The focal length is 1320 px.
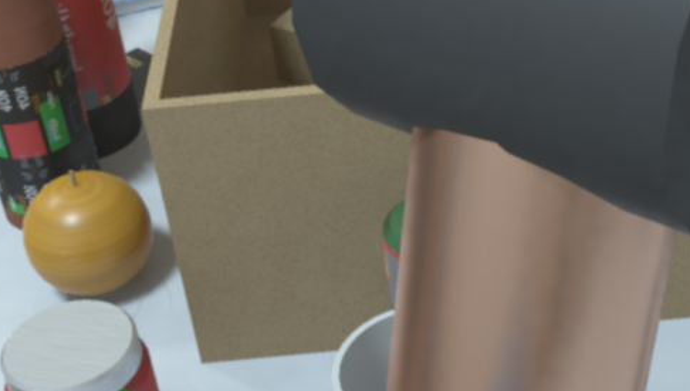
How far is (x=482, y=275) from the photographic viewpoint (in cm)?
32.4

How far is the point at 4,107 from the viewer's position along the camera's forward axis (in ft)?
2.64

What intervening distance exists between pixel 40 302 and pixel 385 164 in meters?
0.26

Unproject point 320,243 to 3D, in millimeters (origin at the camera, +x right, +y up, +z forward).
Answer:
(-13, -25, 697)

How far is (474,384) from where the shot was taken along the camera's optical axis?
336 millimetres

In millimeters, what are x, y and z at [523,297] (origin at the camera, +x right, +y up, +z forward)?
(44, -25, 323)

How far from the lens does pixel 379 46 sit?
312mm

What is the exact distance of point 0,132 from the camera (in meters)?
0.82

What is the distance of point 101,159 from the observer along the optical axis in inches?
36.33

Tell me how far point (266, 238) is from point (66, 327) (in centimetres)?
11.6

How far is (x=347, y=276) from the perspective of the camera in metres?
0.71

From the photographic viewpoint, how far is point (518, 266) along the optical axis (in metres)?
0.32
